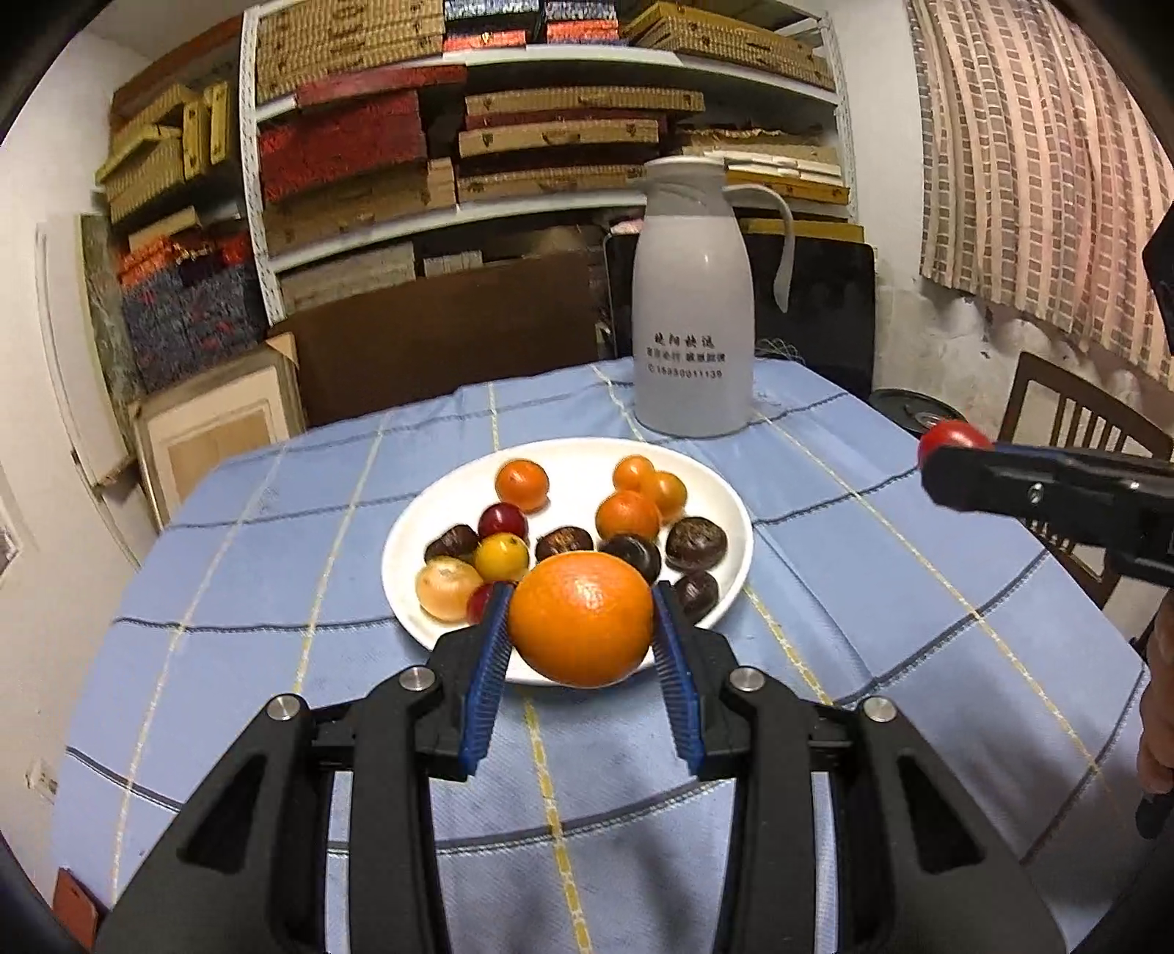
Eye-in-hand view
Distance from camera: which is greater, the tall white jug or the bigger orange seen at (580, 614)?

tall white jug

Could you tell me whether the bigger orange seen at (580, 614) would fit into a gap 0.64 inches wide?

Nope.

